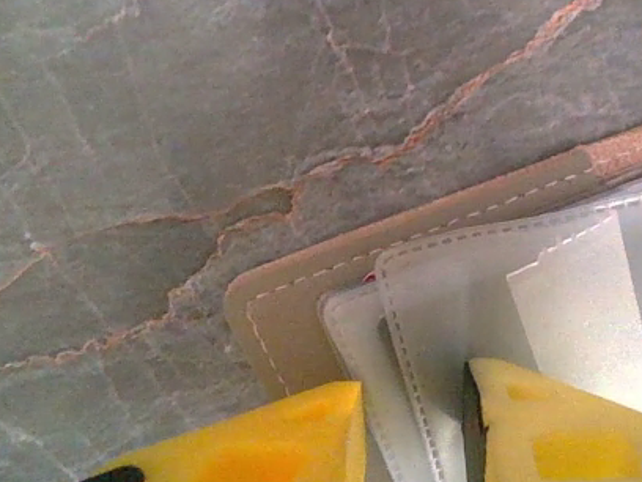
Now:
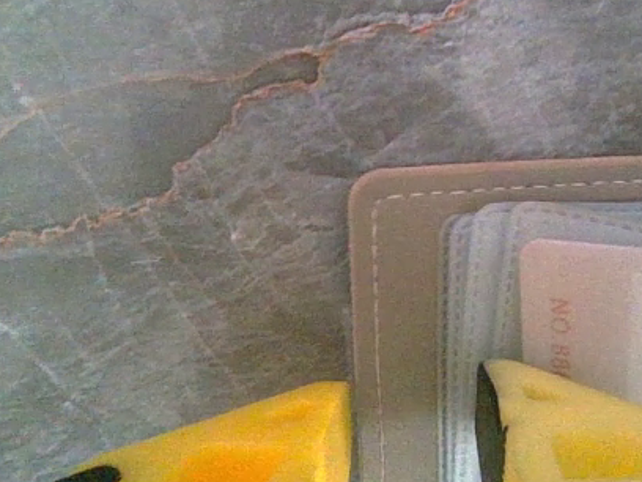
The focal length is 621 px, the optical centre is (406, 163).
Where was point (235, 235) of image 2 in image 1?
[228, 348]
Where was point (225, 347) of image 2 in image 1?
hidden
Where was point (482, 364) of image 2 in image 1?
on the gripper
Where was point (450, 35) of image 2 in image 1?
[411, 162]
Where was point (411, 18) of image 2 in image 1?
[373, 150]
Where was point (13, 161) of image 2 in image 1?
[28, 297]
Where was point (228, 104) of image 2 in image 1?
[213, 237]
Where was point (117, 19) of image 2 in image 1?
[109, 172]
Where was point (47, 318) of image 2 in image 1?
[67, 429]
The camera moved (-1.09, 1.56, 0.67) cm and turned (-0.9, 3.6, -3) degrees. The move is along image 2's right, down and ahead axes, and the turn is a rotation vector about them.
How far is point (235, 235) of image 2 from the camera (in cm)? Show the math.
Match in image 1: (228, 348)
Lens distortion: small
Without the rotation = (228, 348) rotated by (0.9, -3.6, 3) degrees = (176, 330)
Parallax in y = 330 − 235 = 95 px
Pixels from centre = 330 − 163 = 167 px
Depth = (focal length × move down − pixels from centre × move ahead) ÷ parallax = (621 × 1.56 − 167 × 0.67) ÷ 95 = (968.76 − 111.89) ÷ 95 = 856.87 ÷ 95 = 9.0 cm
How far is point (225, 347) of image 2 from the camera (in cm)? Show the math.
Match in image 1: hidden, so can't triangulate
Depth ≈ 9.4 cm
